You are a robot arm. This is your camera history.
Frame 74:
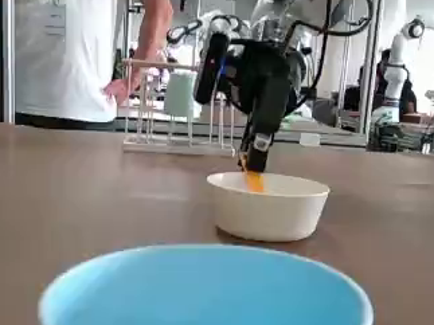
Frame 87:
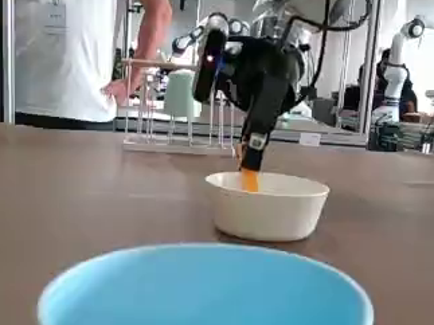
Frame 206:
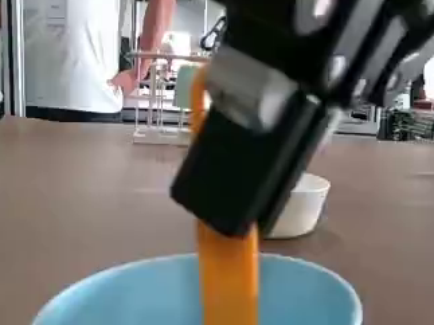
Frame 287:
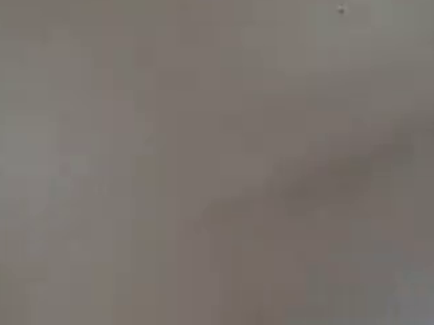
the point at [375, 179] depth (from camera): 543 mm
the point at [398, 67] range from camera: 539 mm
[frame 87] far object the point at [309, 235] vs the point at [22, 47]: the point at [22, 47]
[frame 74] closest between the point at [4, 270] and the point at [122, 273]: the point at [122, 273]
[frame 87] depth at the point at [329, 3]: 573 mm
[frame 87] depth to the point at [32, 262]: 375 mm
